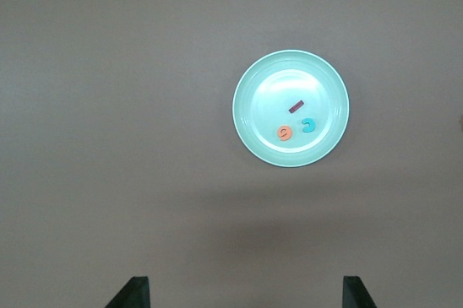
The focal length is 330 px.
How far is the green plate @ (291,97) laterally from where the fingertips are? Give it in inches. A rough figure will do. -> right by 2 inches
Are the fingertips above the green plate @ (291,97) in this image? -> no
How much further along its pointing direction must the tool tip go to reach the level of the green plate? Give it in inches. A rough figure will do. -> 17 inches
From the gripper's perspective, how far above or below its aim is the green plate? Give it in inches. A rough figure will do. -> up by 5 inches
